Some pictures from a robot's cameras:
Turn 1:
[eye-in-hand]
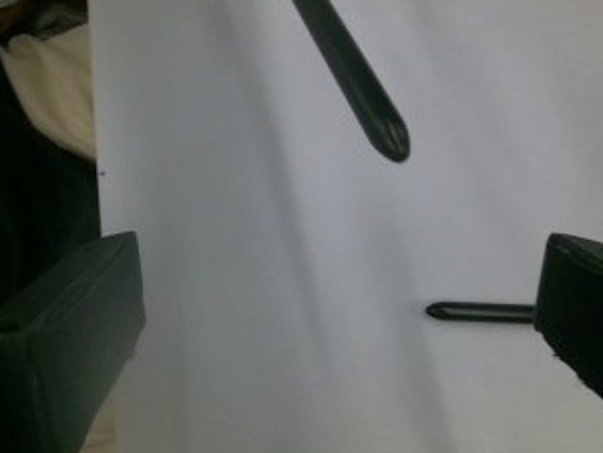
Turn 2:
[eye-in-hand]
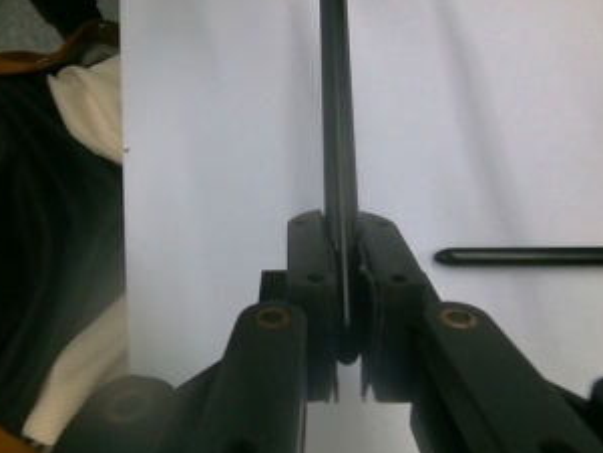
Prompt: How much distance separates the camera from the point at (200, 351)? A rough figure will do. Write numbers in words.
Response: eighteen centimetres

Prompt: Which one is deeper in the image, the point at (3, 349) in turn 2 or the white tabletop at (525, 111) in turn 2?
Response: the point at (3, 349) in turn 2

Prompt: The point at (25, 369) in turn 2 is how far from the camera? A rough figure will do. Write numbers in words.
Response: twenty-five centimetres

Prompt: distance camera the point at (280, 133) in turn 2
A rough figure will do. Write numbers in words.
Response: twenty centimetres

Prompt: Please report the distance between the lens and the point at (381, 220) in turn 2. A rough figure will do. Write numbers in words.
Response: eleven centimetres

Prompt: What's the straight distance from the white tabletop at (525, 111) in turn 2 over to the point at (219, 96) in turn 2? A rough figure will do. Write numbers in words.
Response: fourteen centimetres

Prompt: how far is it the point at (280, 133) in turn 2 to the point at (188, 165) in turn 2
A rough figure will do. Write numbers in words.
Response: five centimetres

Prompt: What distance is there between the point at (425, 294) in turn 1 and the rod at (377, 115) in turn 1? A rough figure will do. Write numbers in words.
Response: eleven centimetres

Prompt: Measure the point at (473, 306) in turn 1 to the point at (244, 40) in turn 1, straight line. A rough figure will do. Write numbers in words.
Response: fifteen centimetres

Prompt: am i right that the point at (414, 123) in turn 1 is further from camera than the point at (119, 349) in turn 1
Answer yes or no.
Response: yes

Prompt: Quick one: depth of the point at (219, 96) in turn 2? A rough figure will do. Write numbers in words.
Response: twenty-one centimetres

